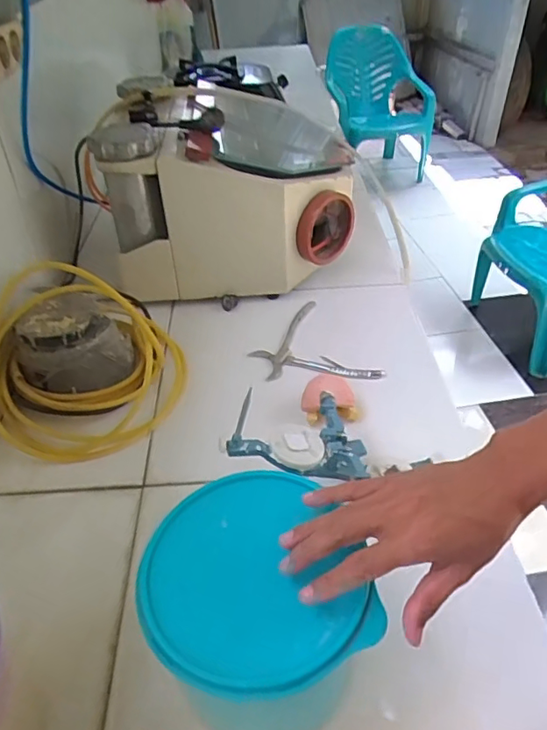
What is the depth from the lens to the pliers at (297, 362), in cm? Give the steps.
Edges: (266, 378), (384, 377)
Actual span across the view: about 17.2 cm
Span in the image = sqrt((384 - 266)^2 + (378 - 377)^2) = 118 px
Focal length: about 560 px
Distance from the camera = focal length * actual span / span in the image = 560 * 17.2 / 118 = 81.6 cm
